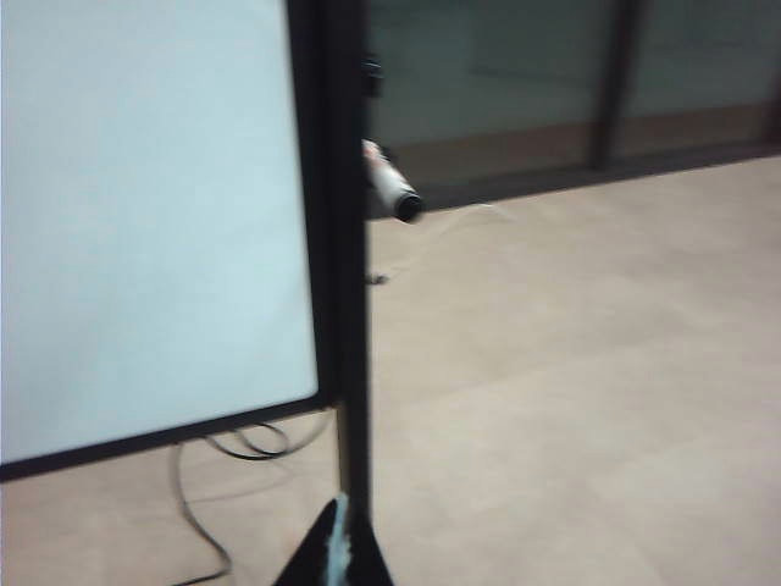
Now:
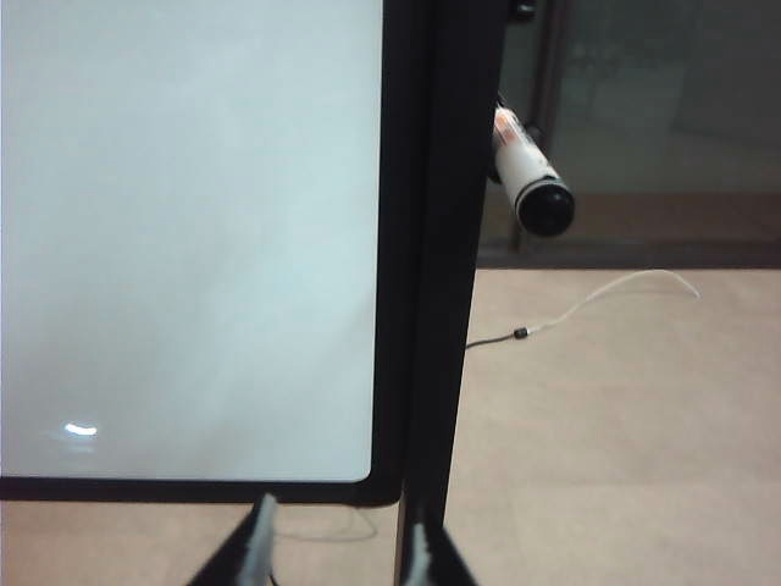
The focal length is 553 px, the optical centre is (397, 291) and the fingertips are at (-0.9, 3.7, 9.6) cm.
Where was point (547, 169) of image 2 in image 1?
[406, 185]
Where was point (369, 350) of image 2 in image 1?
[304, 312]
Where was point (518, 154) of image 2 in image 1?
[384, 175]
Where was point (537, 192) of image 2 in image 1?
[404, 202]
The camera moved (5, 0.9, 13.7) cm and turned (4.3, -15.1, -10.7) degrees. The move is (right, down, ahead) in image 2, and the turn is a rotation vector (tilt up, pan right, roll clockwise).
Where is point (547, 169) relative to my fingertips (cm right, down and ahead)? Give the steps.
Same point in image 1: (406, 185)
Lens distortion: small
With the camera's turn undone = (406, 185) rotated by (-4.3, 15.1, 10.7) degrees = (571, 241)
Parallax in y = 241 − 169 = 72 px
Pixels from centre = 241 − 291 = -50 px
Depth = (focal length × move down − pixels from centre × move ahead) ÷ parallax = (553 × 0.9 − (-50) × 13.7) ÷ 72 = (497.7 − (-685)) ÷ 72 = 1182.7 ÷ 72 = 16.4 cm
Right of the camera = (x − centre x) × depth ÷ focal length = (547 − 397) × 16.4 ÷ 553 = 4.4 cm
Down from the camera = (y − centre y) × depth ÷ focal length = (169 − 291) × 16.4 ÷ 553 = -3.6 cm
Offset = (right, down, depth) − fingertips = (4.4, -3.6, 16.4) − (-0.9, 3.7, 9.6) = (5.3, -7.3, 6.8) cm
Is that point where the fingertips would close? no
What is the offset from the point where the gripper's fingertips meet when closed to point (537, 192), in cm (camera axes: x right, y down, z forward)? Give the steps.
Same point in image 1: (404, 202)
Lens distortion: small
With the camera's turn undone = (404, 202) rotated by (-4.3, 15.1, 10.7) degrees = (566, 258)
Parallax in y = 258 − 192 = 66 px
Pixels from centre = 258 − 291 = -33 px
Depth = (focal length × move down − pixels from centre × move ahead) ÷ parallax = (553 × 0.9 − (-33) × 13.7) ÷ 66 = (497.7 − (-452.1)) ÷ 66 = 949.8 ÷ 66 = 14.4 cm
Right of the camera = (x − centre x) × depth ÷ focal length = (537 − 397) × 14.4 ÷ 553 = 3.6 cm
Down from the camera = (y − centre y) × depth ÷ focal length = (192 − 291) × 14.4 ÷ 553 = -2.6 cm
Offset = (right, down, depth) − fingertips = (3.6, -2.6, 14.4) − (-0.9, 3.7, 9.6) = (4.5, -6.3, 4.8) cm
Is that point where the fingertips would close? no
